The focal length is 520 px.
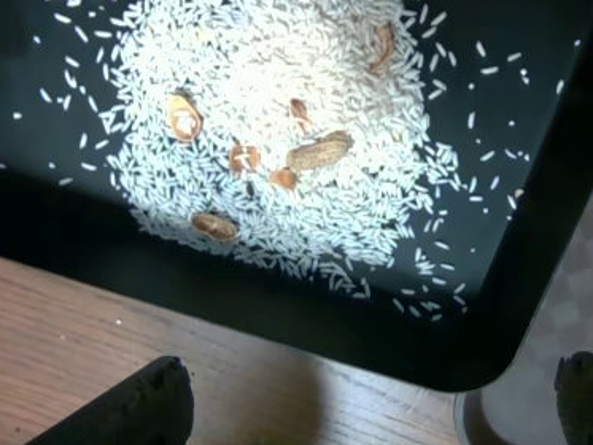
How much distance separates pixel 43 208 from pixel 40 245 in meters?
0.030

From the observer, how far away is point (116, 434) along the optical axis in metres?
0.079

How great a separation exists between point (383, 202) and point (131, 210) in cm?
11.3

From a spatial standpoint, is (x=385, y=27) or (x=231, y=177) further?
(x=231, y=177)

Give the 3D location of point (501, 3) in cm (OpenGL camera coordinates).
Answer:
(8.0, 8.6, -18.9)

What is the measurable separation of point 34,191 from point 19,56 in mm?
59

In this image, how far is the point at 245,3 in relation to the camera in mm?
206

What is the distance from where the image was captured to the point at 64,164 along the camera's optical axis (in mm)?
242

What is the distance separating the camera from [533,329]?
0.229 meters

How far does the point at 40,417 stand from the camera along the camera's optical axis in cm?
29.3

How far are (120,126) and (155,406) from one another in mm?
166

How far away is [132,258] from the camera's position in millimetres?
235

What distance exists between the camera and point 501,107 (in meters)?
0.201

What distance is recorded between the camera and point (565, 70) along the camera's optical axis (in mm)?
193

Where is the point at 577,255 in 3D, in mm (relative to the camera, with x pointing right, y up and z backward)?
(125, -15, -215)

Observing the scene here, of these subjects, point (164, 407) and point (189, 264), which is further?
point (189, 264)

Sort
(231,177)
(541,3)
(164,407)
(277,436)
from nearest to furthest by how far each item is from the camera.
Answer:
1. (164,407)
2. (541,3)
3. (231,177)
4. (277,436)

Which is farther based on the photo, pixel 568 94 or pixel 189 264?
pixel 189 264

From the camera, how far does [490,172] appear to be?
8.29 inches

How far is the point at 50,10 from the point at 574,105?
0.217 m

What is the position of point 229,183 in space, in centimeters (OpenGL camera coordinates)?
(-2.8, 1.7, -23.0)

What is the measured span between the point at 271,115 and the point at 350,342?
0.328 ft

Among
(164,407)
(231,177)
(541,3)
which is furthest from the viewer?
(231,177)
